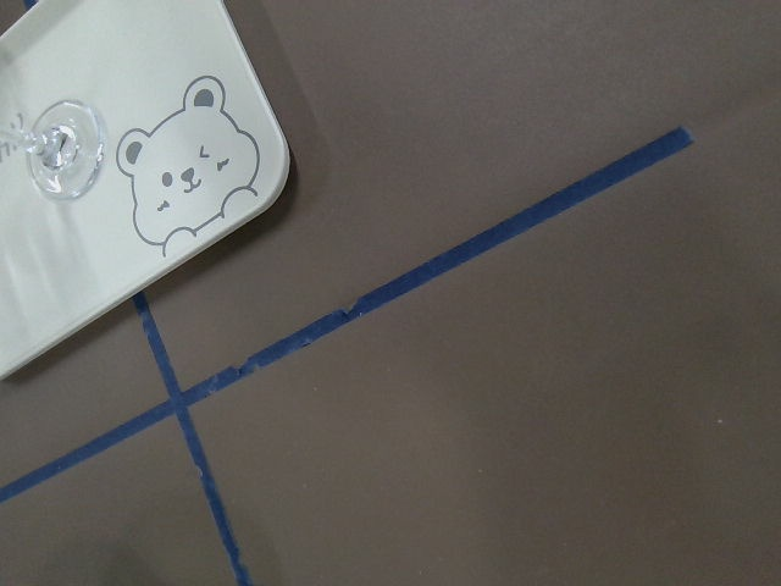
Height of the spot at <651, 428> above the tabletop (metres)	0.000
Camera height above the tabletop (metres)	0.294
